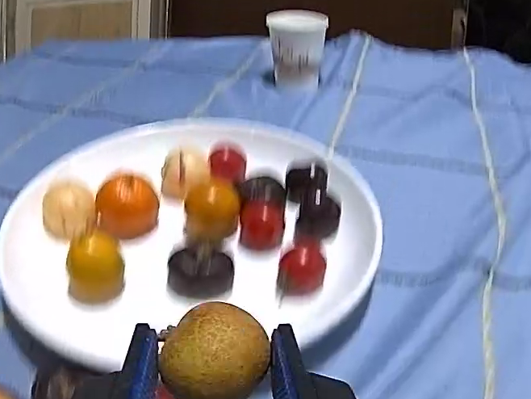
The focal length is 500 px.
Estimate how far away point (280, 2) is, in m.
1.340
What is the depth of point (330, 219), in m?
0.332
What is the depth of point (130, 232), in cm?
34.9
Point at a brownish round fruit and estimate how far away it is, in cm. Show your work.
Position in the image: (214, 355)
Edges: (176, 397), (255, 318)
Size in pixels = √((255 - 176)² + (397 - 318)²) = 112 px
Actual size ≈ 2.8 cm
Distance from the camera = focal length × actual size / size in pixels = 500 × 2.8 / 112 = 12.5 cm
